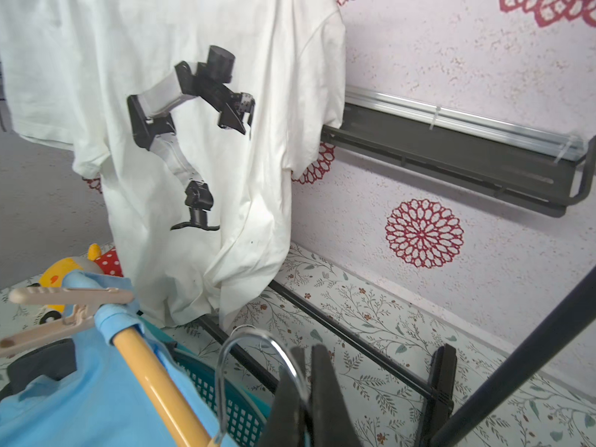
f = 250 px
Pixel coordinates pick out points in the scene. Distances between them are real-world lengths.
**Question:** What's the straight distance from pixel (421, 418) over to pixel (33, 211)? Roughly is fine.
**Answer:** About 89 cm.

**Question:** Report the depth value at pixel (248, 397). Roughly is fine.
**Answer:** About 32 cm.

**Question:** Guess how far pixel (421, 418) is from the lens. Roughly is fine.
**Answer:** About 42 cm.

